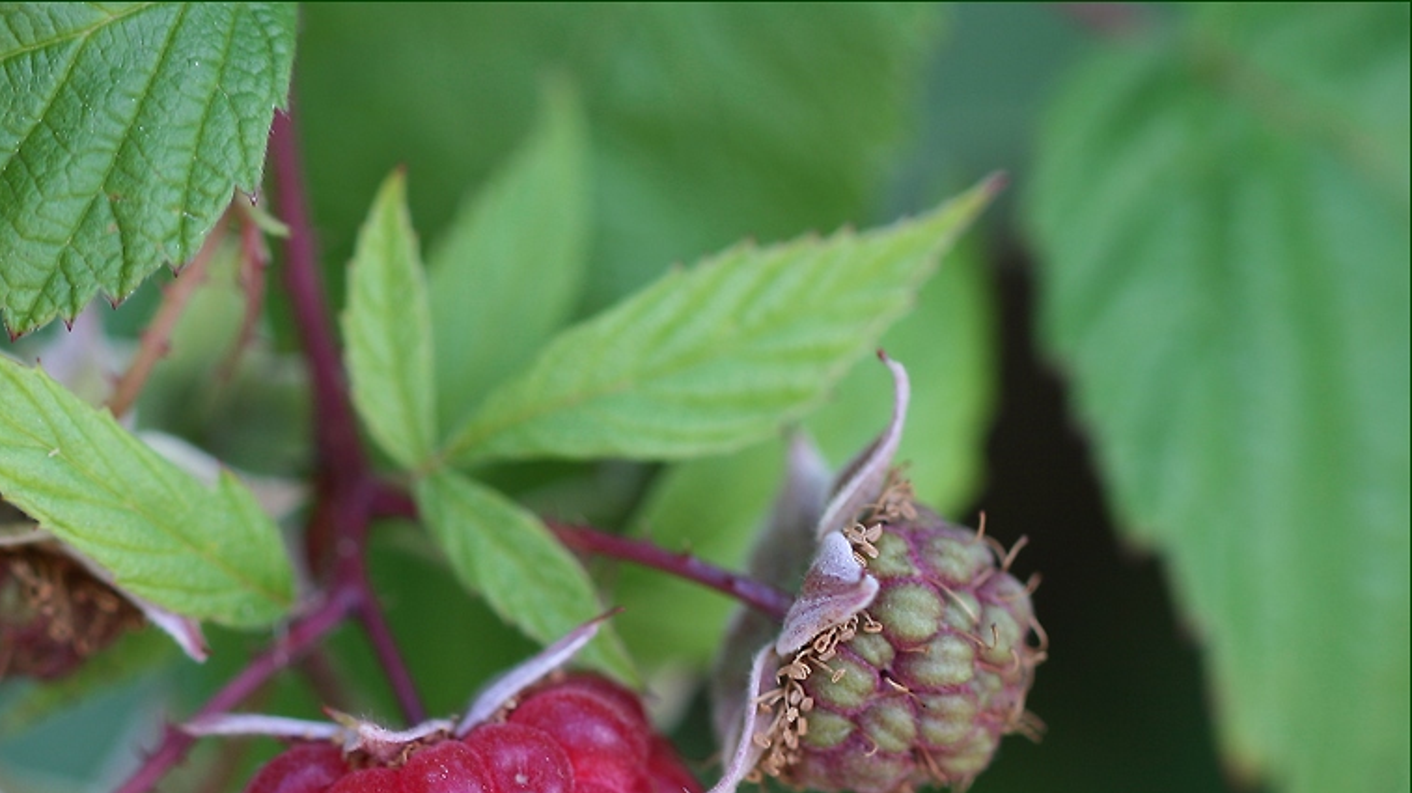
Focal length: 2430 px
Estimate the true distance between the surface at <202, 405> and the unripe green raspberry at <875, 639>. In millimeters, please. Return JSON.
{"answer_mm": 35}
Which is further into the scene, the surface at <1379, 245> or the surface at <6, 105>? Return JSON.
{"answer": "surface at <1379, 245>"}
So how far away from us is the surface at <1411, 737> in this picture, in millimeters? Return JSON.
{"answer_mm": 117}
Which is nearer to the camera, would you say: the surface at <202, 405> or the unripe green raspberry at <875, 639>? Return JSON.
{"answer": "unripe green raspberry at <875, 639>"}
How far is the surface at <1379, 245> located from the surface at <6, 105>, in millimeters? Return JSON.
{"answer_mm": 71}
